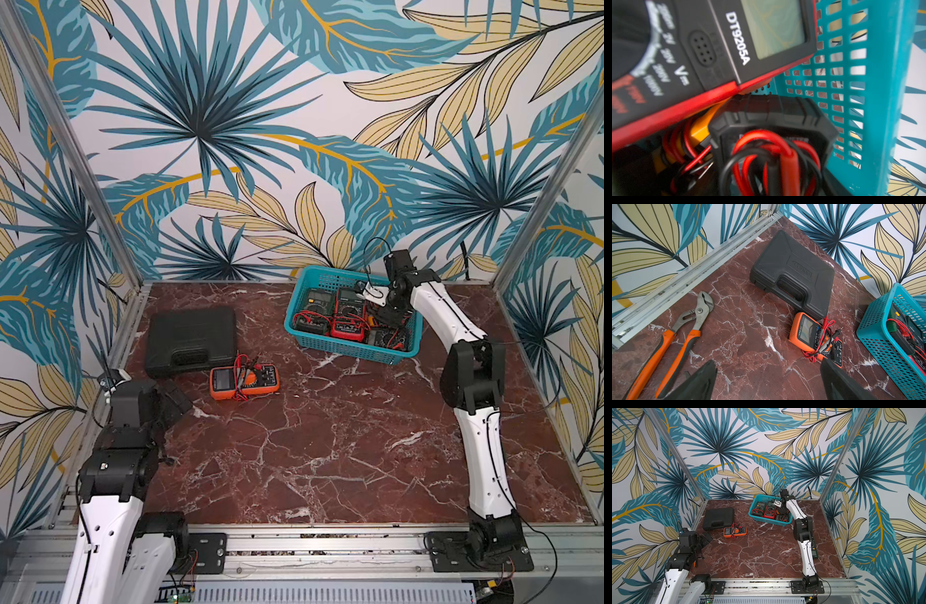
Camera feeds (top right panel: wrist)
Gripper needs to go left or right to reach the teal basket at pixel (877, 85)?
Right, judging by the image.

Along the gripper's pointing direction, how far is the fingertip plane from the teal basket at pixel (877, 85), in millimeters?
7 mm in the pointing direction.

